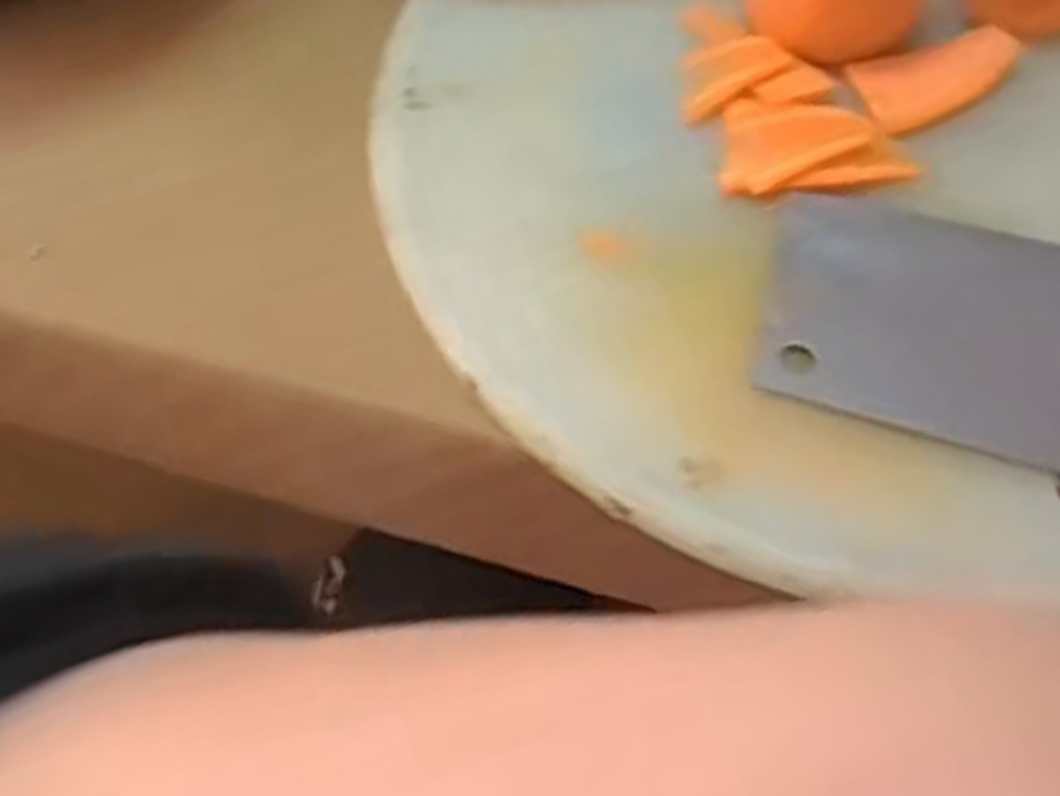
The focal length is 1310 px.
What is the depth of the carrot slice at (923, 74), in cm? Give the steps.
Edge pixels: (860, 99), (1022, 50)
Physical size ≈ 5.8 cm
Size in pixels = √((1022 - 860)² + (99 - 50)²) = 169 px
Distance = focal length × physical size / size in pixels = 1310 × 5.8 / 169 = 45.0 cm
